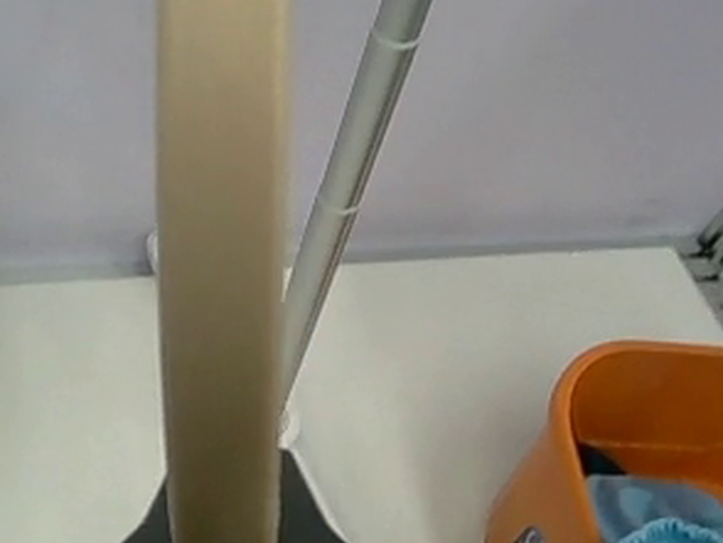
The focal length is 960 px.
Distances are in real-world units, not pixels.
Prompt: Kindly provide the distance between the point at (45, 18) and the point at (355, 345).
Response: Roughly 34.5cm.

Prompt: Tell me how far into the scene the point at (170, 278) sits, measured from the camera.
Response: Roughly 6.7cm.

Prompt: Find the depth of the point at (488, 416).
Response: Roughly 76.8cm.

